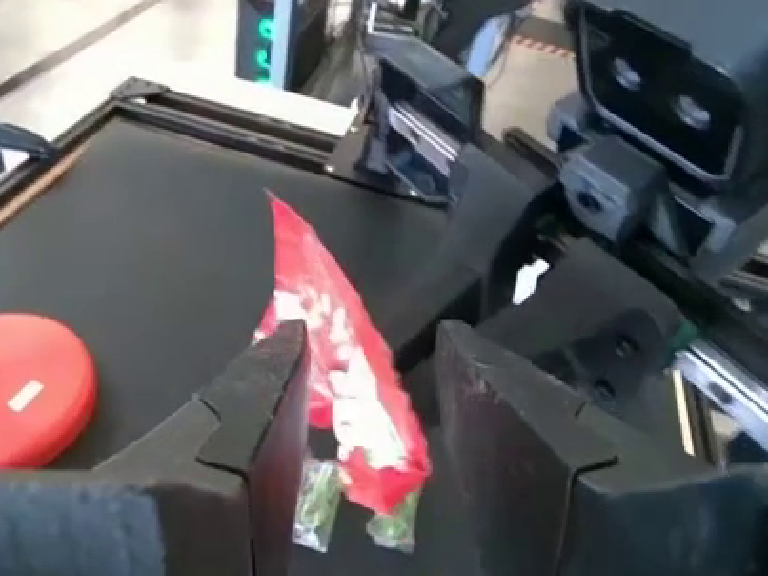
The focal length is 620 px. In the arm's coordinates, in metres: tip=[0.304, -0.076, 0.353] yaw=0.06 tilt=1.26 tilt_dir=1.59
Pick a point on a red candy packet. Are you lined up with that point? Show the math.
Red candy packet: at (338, 372)
Going straight down, the gripper lands at: (355, 435)
Offset right in the image ≈ -0.004 m
Offset up in the image ≈ 0.013 m
Image right, in the arm's axes = (cos(yaw), sin(yaw)) = (cos(0.06), sin(0.06)) = (0.998, 0.060)
Image up, in the arm's axes = (-sin(yaw), cos(yaw)) = (-0.060, 0.998)
Move = offset right * image right + offset up * image up = -0.004 * (0.998, 0.060) + 0.013 * (-0.060, 0.998) = (-0.005, 0.013) m
Target = tip + move = (0.304, -0.076) + (-0.005, 0.013) = (0.299, -0.063) m
Distance to move = sqrt((-0.005)^2 + 0.013^2) = 0.014 m
Lined up (within 0.02 m)? 0.014 < 0.02, so yes
